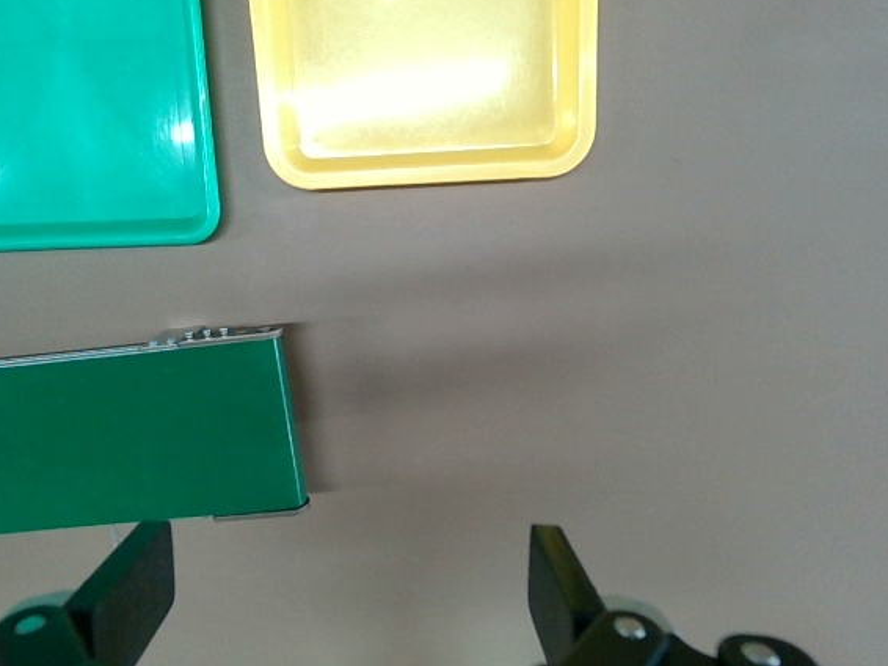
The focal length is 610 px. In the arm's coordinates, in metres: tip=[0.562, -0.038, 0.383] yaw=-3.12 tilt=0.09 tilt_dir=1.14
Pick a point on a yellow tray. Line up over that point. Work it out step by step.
Yellow tray: pixel (422, 60)
Where the gripper would land: (397, 301)
Error right in the picture ~ 0.024 m
Error up in the picture ~ 0.201 m
Picture right, in the arm's axes = (cos(yaw), sin(yaw)) = (cos(-3.12), sin(-3.12)) = (-1.000, -0.022)
Picture up, in the arm's axes = (-sin(yaw), cos(yaw)) = (0.022, -1.000)
Move = error right * picture right + error up * picture up = 0.024 * (-1.000, -0.022) + 0.201 * (0.022, -1.000) = (-0.020, -0.202) m
Target = tip + move = (0.562, -0.038) + (-0.020, -0.202) = (0.542, -0.240) m
Length of the move = sqrt((-0.020)**2 + (-0.202)**2) = 0.203 m
Already lined up (within 0.02 m)? 0.203 >= 0.02, so no
